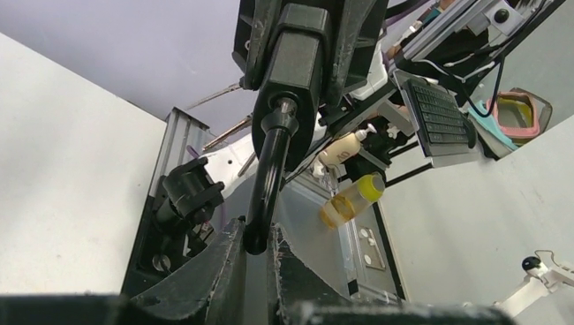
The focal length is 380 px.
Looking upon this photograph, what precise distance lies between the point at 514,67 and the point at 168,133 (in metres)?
2.707

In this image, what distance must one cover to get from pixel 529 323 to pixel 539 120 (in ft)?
4.031

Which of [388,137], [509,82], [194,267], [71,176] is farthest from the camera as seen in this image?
[509,82]

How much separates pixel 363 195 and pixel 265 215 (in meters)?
0.818

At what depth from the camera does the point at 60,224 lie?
525 mm

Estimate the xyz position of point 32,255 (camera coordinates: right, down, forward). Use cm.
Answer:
(-33.3, 12.1, 47.5)

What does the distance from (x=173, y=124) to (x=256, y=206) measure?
2.429ft

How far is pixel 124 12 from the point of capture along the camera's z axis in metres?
0.714

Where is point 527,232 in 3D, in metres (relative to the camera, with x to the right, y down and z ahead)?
(1.343, 0.394, 2.159)

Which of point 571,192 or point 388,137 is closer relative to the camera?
point 388,137

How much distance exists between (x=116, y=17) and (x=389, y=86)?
1.704ft

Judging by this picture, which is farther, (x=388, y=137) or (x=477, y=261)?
(x=477, y=261)

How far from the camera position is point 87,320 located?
3.1 centimetres

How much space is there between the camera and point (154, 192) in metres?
0.674

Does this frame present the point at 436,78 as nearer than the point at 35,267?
No

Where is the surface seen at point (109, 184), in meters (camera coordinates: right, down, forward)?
(-0.298, 0.036, 0.624)

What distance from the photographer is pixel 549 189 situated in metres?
2.177

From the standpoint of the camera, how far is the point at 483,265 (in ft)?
7.411

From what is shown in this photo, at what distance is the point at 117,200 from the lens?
0.615 metres

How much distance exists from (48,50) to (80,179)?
1.063ft

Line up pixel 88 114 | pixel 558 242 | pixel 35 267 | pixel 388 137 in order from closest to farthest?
pixel 35 267, pixel 88 114, pixel 388 137, pixel 558 242

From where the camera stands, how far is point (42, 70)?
675 millimetres

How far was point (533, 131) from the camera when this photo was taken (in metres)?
2.428
